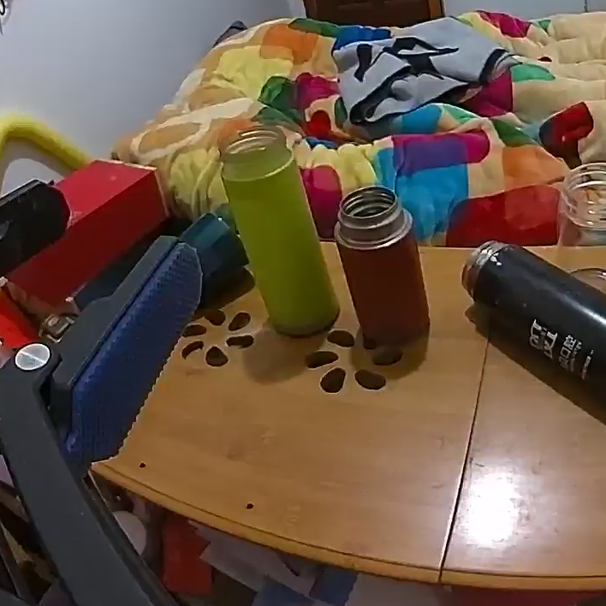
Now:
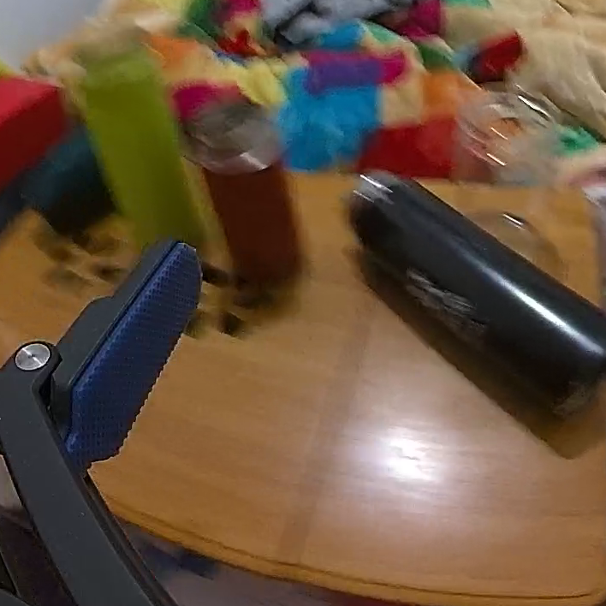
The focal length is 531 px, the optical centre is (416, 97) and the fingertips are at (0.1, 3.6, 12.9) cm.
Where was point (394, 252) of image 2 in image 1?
[507, 307]
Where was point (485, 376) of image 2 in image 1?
[591, 401]
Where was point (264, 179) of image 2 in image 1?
[395, 254]
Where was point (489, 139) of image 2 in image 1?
[578, 205]
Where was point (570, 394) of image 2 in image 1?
out of view
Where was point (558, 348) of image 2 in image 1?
out of view
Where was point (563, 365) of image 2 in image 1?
out of view
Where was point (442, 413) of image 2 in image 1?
[557, 435]
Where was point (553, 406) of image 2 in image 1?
out of view
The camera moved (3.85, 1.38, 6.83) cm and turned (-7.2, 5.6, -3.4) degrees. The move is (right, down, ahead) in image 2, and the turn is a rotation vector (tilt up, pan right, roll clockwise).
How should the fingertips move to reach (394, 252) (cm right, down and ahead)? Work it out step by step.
Same point in image 1: (507, 307)
Lens distortion: too large to triangulate
Estimated depth ≈ 32.7 cm
Right of the camera ≈ -1.5 cm
Down from the camera ≈ 9.8 cm
Offset = (right, down, depth) - fingertips = (-1.5, 9.8, 32.7) - (0.1, 3.6, 12.9) = (-1.6, 6.2, 19.8) cm
Between the fingers? no
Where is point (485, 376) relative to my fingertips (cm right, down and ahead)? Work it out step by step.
Same point in image 1: (591, 401)
Lens distortion: too large to triangulate
Estimated depth ≈ 28.6 cm
Right of the camera ≈ 4.1 cm
Down from the camera ≈ 16.8 cm
Offset = (right, down, depth) - fingertips = (4.1, 16.8, 28.6) - (0.1, 3.6, 12.9) = (4.0, 13.2, 15.7) cm
Between the fingers? no
